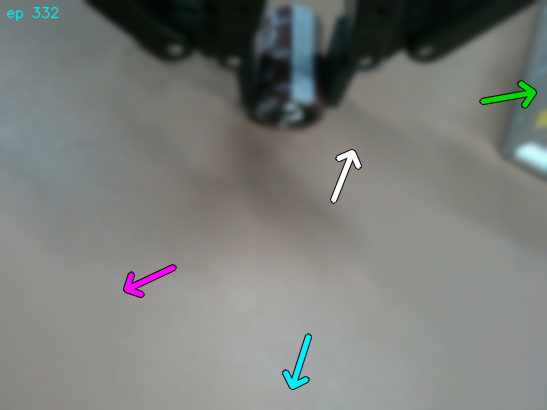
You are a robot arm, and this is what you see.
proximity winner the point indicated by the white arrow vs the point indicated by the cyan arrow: The point indicated by the cyan arrow
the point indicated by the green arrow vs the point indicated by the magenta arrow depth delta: 38mm
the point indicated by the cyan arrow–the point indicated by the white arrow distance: 108mm
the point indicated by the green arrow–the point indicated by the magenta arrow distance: 220mm
